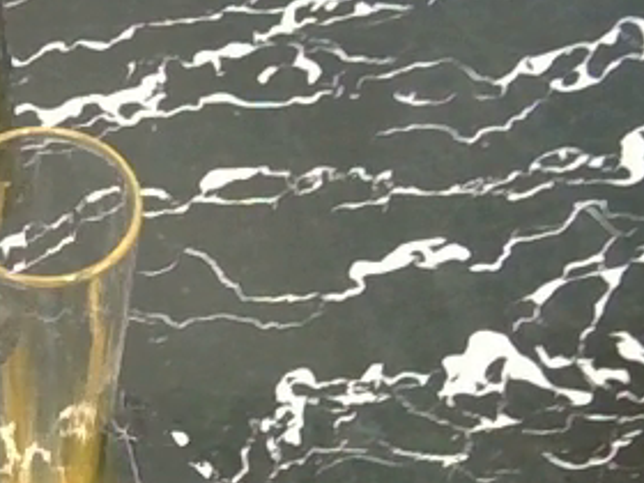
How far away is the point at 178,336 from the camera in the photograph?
39.2 cm

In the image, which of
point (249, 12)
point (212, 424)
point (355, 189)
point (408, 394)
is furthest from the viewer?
point (249, 12)

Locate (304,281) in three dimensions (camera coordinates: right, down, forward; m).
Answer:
(-0.009, 0.017, 0.420)

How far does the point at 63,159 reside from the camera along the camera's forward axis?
0.346 ft

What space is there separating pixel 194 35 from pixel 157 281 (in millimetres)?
139

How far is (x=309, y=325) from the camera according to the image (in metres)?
0.409

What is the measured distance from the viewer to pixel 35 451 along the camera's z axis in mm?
119

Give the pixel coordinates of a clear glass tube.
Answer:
(42, 297)

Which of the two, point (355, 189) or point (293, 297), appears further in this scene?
point (355, 189)

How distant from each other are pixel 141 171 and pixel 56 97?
0.055 metres

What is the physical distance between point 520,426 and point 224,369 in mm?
114

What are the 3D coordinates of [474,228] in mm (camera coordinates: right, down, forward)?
(61, -5, 455)

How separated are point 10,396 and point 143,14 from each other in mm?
396

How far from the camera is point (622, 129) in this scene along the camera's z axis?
0.506 meters

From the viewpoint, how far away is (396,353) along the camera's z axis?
16.22 inches

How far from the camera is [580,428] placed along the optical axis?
413 millimetres

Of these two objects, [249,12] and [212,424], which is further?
[249,12]

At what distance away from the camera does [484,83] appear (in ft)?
1.653
